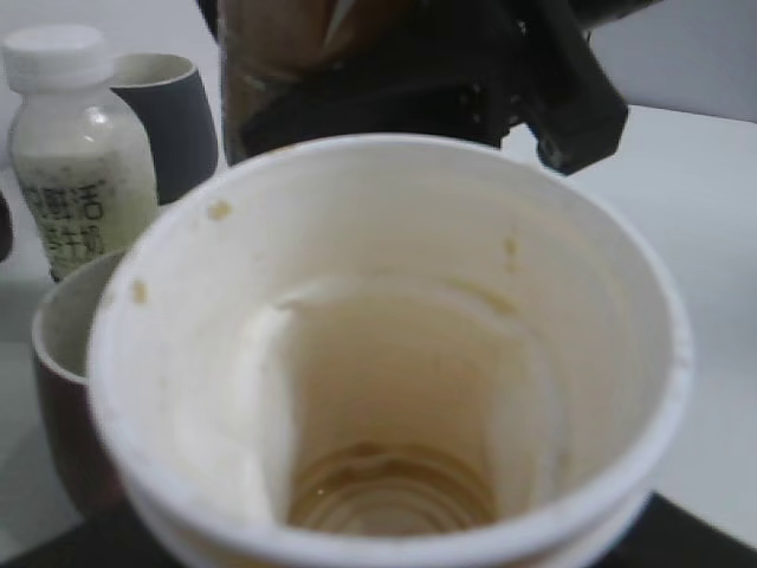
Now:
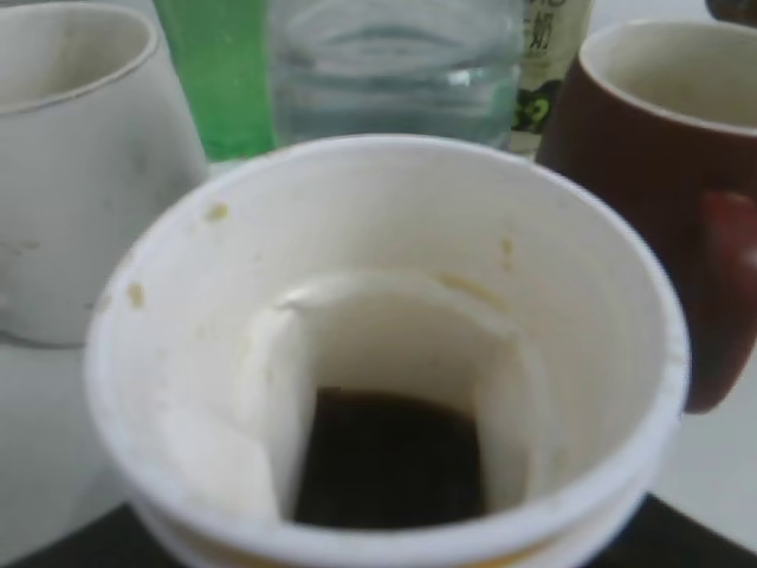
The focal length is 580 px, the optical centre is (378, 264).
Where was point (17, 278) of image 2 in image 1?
out of view
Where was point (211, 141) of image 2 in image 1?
out of view
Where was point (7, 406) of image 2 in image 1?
out of view
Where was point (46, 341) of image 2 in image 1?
out of view
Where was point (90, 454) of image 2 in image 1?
out of view
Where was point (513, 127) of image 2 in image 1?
hidden
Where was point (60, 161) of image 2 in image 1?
out of view
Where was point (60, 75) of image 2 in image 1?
out of view
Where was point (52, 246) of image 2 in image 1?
out of view
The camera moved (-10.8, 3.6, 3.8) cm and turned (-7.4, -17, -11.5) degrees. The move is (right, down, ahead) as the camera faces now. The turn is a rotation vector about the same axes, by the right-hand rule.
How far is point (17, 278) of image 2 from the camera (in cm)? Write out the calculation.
Match in image 1: out of view, so can't triangulate
Estimated depth ≈ 17.4 cm
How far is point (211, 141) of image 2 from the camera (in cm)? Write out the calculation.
Match in image 1: out of view, so can't triangulate
Estimated depth ≈ 27.7 cm
